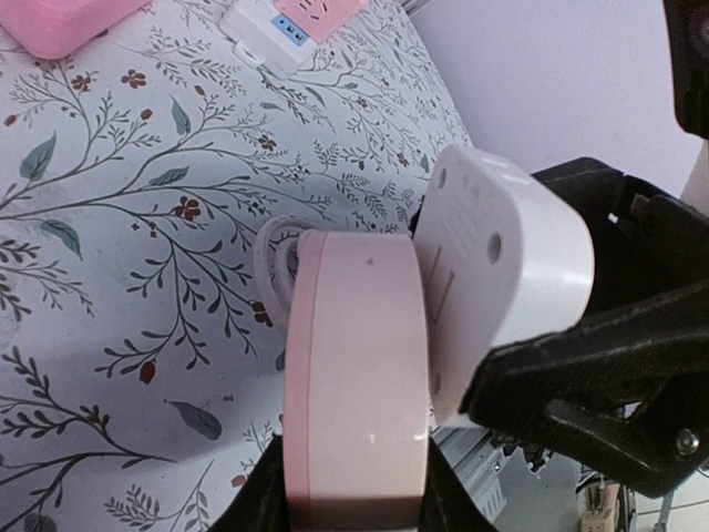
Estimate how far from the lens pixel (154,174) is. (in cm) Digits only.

18.6

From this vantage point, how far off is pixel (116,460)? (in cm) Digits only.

12.5

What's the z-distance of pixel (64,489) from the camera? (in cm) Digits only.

10.4

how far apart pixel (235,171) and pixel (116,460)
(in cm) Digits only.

17.8

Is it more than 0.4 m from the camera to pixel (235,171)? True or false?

false

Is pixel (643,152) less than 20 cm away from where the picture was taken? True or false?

false

